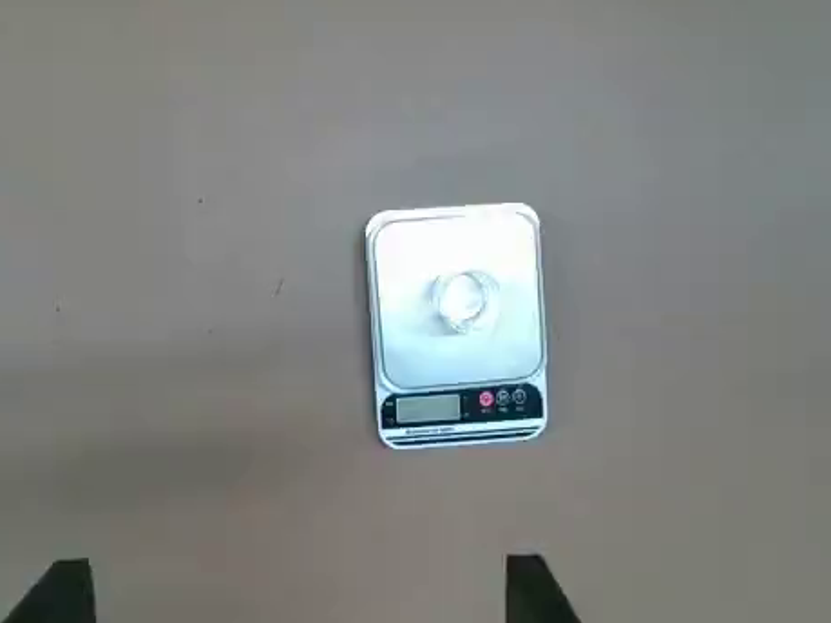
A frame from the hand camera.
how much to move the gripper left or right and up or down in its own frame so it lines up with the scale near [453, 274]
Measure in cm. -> right by 9.7 / up by 3.8
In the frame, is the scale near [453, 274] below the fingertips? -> no
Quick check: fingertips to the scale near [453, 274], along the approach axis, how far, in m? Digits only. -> 0.432
